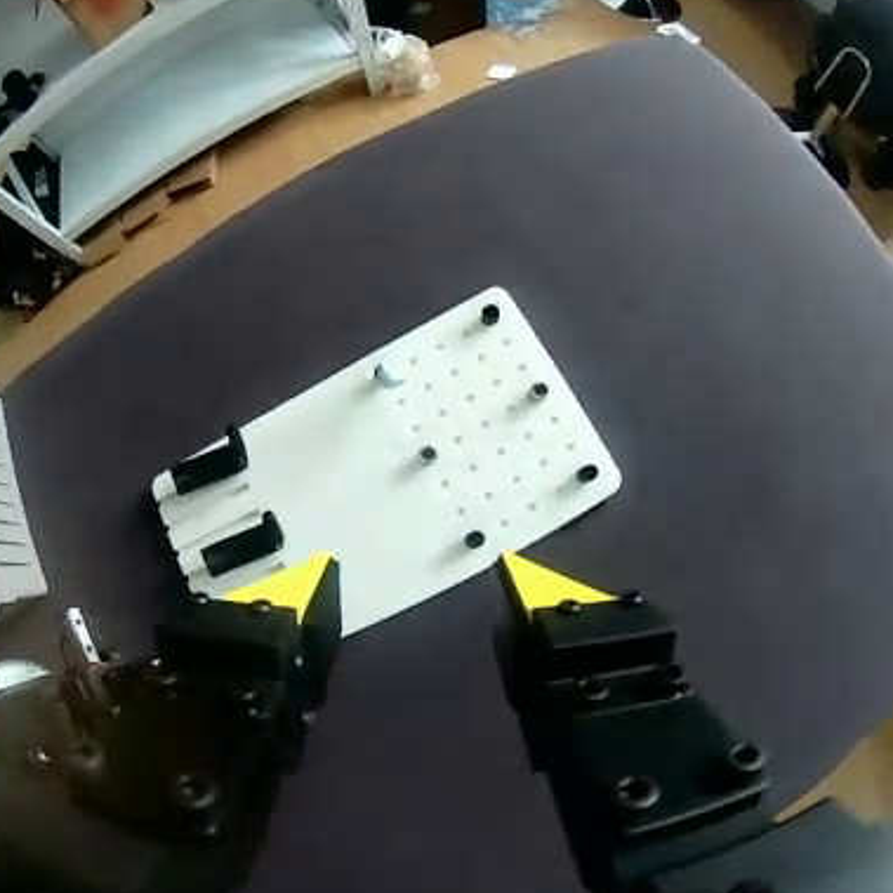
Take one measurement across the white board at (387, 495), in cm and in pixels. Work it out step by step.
True size ≈ 16.0 cm
Opposite edges: (323, 381), (442, 593)
Size in the image = √((442 − 323)² + (593 − 381)²) = 243 px
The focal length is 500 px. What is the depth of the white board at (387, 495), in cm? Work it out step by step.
Distance = focal length × true size ÷ size in the image = 500 × 16.0 ÷ 243 = 32.9 cm
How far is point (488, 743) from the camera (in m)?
0.265
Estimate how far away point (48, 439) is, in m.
0.363
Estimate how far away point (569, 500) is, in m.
0.297
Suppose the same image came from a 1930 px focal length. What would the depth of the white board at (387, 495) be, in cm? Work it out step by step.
Distance = focal length × true size ÷ size in the image = 1930 × 16.0 ÷ 243 = 127.1 cm
